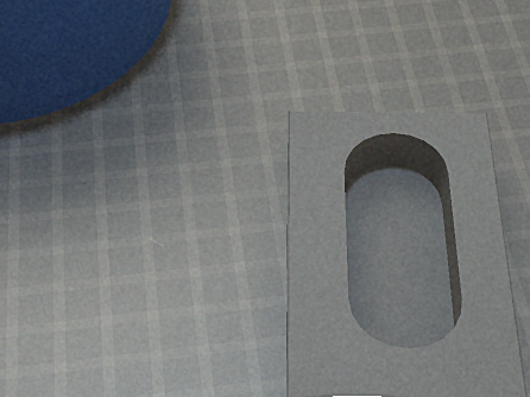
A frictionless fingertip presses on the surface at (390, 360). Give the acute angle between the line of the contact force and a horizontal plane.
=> 90°
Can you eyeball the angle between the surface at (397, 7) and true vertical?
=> 90°
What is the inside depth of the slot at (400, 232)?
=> 14mm
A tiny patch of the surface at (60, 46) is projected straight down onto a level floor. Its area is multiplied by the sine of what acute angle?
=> 3°
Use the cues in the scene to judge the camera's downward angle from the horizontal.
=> 53°
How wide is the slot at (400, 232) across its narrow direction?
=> 27mm
